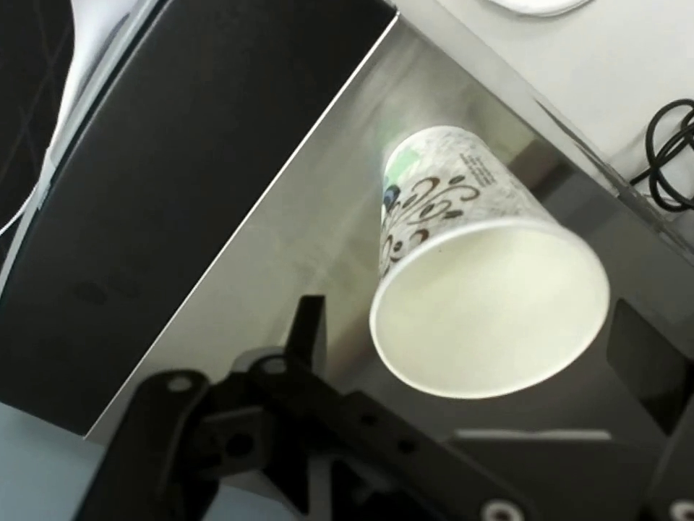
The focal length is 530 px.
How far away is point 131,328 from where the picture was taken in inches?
13.41

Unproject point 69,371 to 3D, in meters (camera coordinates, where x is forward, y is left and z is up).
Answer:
(0.360, 0.185, -0.074)

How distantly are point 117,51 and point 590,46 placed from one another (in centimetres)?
60.6

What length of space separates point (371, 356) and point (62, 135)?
22.9cm

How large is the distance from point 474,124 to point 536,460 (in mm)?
210

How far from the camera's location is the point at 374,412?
0.305ft

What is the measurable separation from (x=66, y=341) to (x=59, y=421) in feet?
0.27

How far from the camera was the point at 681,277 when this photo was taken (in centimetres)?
33.9

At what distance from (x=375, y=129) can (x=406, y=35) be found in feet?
0.15

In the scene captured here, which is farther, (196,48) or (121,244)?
(121,244)

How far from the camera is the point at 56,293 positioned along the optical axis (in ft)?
1.06

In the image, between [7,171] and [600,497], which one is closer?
[600,497]

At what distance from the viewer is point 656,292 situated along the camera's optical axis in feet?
1.14

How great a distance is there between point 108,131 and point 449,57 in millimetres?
169

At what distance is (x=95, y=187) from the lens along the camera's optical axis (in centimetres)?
28.3

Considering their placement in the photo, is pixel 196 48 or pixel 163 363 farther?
pixel 163 363

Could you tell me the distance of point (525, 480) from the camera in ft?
0.28

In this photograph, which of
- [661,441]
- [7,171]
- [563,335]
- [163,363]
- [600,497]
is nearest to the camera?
[600,497]

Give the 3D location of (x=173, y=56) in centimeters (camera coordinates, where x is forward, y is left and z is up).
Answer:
(24.5, 7.9, 9.3)

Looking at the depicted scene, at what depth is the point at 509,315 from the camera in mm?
206

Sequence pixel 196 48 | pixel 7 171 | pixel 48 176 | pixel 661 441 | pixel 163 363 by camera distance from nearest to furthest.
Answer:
pixel 196 48, pixel 48 176, pixel 163 363, pixel 661 441, pixel 7 171

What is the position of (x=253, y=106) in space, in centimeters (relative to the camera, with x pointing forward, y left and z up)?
(26.0, 4.5, 7.5)

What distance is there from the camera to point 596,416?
1.405ft
